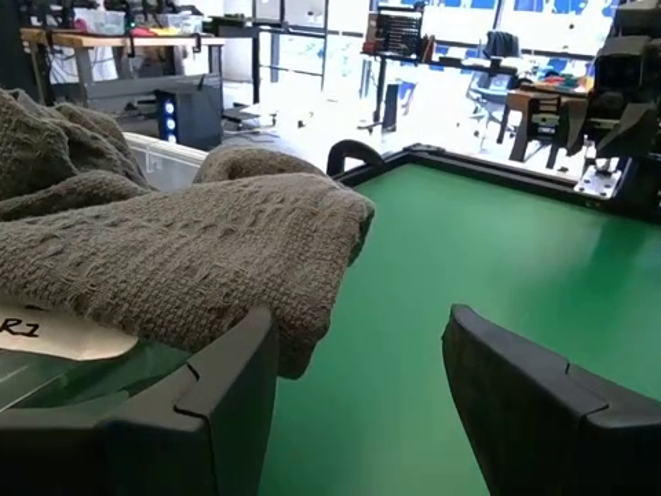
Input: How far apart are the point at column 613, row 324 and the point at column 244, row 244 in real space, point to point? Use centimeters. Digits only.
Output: 35.0
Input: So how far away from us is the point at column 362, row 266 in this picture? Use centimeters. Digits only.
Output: 44.9
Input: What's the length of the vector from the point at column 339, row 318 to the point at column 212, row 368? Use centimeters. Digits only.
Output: 30.2
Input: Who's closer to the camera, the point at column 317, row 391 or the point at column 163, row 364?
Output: point at column 163, row 364
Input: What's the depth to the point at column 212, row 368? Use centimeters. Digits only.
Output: 7.2
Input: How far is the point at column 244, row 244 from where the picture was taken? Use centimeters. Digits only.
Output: 14.2
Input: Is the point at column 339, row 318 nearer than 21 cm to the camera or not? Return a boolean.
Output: False
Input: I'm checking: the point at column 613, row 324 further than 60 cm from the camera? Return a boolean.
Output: False
